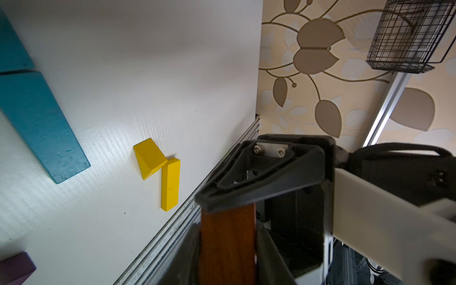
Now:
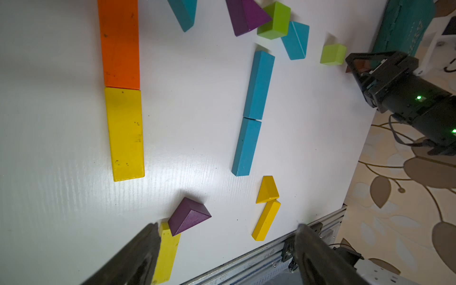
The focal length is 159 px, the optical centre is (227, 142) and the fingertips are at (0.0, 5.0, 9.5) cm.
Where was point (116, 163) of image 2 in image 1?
out of view
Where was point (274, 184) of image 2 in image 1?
[155, 147]
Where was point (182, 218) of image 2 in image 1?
out of view
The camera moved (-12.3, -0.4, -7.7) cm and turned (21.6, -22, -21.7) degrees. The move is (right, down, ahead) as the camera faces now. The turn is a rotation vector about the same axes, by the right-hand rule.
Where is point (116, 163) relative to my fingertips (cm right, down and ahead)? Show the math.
In image 1: out of view, so can't triangulate
Estimated depth ~ 16.4 cm
Right of the camera ~ -11.5 cm
Down from the camera ~ 2.0 cm
From the fingertips = (right, down, depth) - fingertips = (-11.5, 2.0, 16.4) - (0.0, 5.0, 9.5) = (-11.5, -3.0, 6.9) cm
Between the fingers? no
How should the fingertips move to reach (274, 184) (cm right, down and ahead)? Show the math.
In image 1: (155, 147)
Lens distortion: small
Corrected for the turn = (155, 147) rotated by (-21.6, 22, 21.7) degrees = (210, 191)
Disparity in x = 210 - 274 = -64 px
Pixels from centre = 210 - 227 = -17 px
Depth = (focal length * move right - pixels from centre * move ahead) / disparity = (159 * (-12.3) - (-17) * (-7.7)) / (-64) = (-1955.7 - 130.9) / (-64) = -2086.6 / (-64) = 32.6 cm
Right of the camera ~ 9.5 cm
Down from the camera ~ 8.1 cm
From the fingertips = (right, down, depth) - fingertips = (9.5, 8.1, 32.6) - (0.0, 5.0, 9.5) = (9.5, 3.1, 23.1) cm
Between the fingers? no
